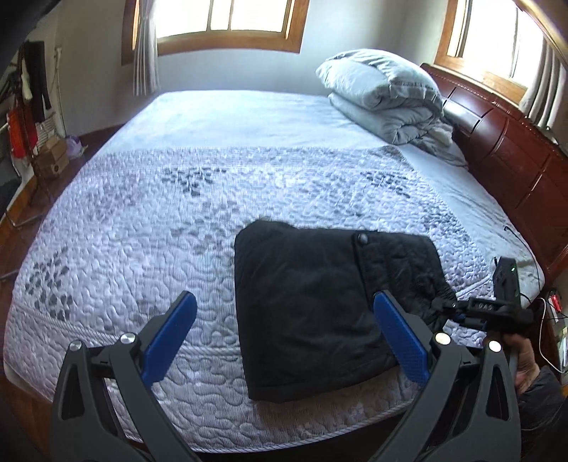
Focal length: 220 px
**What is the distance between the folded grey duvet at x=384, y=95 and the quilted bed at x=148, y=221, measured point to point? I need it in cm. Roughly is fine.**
114 cm.

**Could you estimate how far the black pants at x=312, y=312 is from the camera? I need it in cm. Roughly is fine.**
24 cm.

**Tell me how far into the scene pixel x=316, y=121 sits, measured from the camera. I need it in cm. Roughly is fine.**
102 cm.

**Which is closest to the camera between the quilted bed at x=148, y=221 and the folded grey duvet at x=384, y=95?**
The quilted bed.

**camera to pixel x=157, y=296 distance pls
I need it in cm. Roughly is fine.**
29 cm.

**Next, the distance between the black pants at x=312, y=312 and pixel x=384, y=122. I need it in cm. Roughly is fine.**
107 cm.

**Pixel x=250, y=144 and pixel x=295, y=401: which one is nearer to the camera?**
Pixel x=295, y=401.

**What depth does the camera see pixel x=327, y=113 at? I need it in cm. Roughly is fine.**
115 cm.

